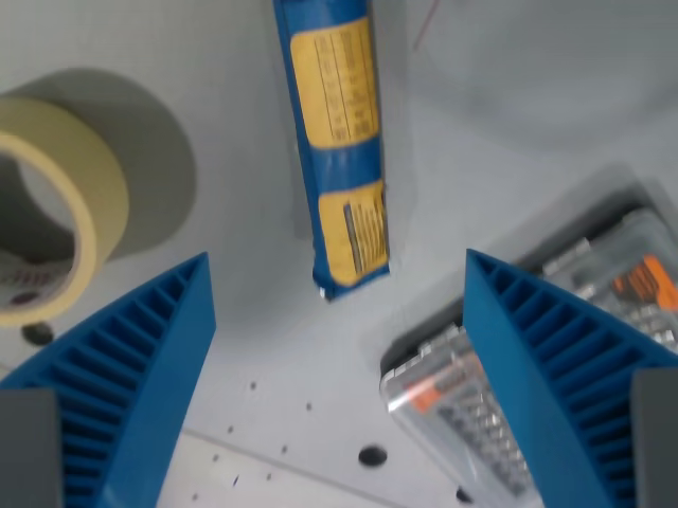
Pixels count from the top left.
Q: Could you estimate how far the surface at (391, 200) is from the camera, in centimetres?
A: 32.9
Q: From where the camera stands, is the surface at (429, 284) or the surface at (175, 55) closer?
A: surface at (175, 55)
Q: Tell me if the surface at (372, 203) is beyond 50 cm from the camera. Return a boolean.
A: False
Q: how far between the surface at (372, 203) and the surface at (175, 55)
(Unit: centimetres)
A: 11.4
